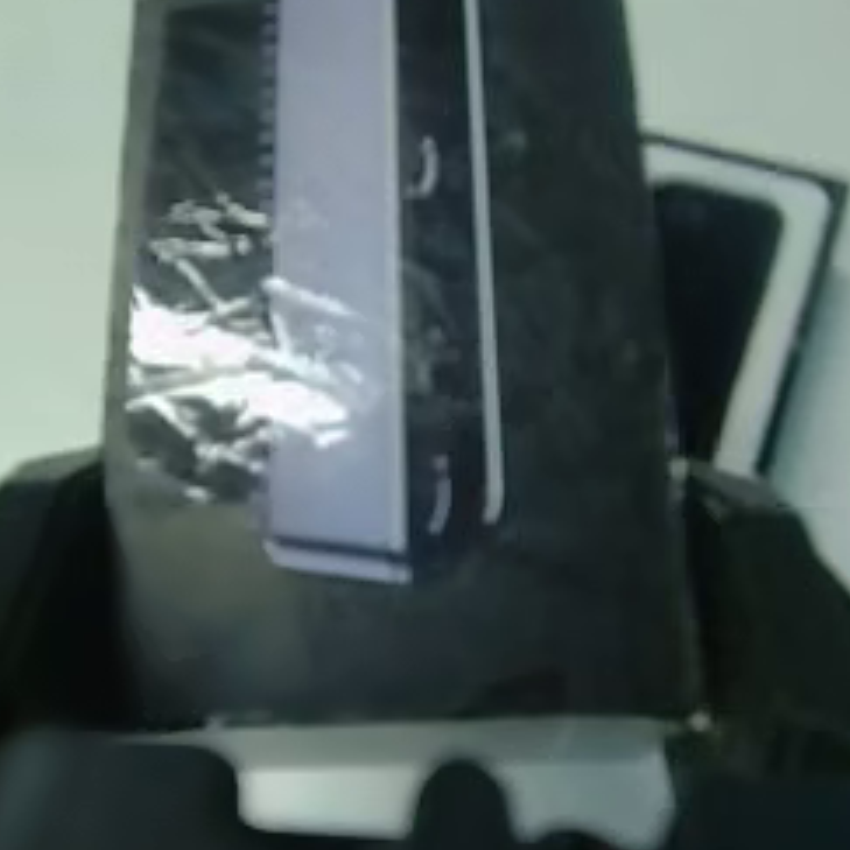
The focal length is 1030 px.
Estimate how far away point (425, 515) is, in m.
0.10
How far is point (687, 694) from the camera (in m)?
0.09
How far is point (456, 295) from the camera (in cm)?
10.2
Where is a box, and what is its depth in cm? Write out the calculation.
Location: (390, 442)
Endpoints: (115, 287), (655, 241)
Span in pixels = √((655 - 115)² + (287 - 241)²) = 542 px
Real span ≈ 5.5 cm
Depth = focal length × real span / span in pixels = 1030 × 5.5 / 542 = 10.5 cm
